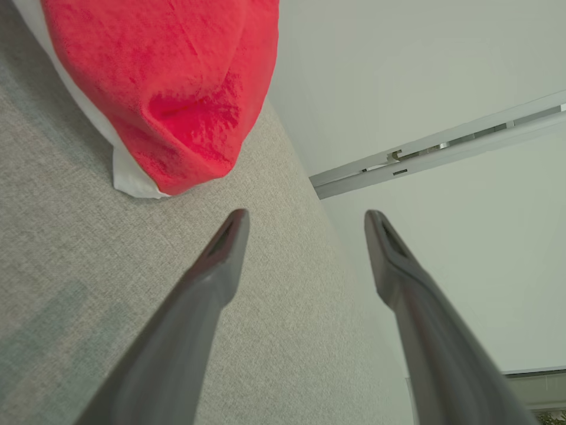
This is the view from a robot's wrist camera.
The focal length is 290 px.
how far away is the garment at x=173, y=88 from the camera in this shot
Around 13.8 cm
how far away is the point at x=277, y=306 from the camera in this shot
Around 26.9 cm
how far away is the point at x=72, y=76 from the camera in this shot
Around 12.1 cm
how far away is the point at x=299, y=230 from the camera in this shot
Around 35.4 cm
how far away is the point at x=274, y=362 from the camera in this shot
Around 24.4 cm
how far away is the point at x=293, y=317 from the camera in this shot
Around 28.6 cm
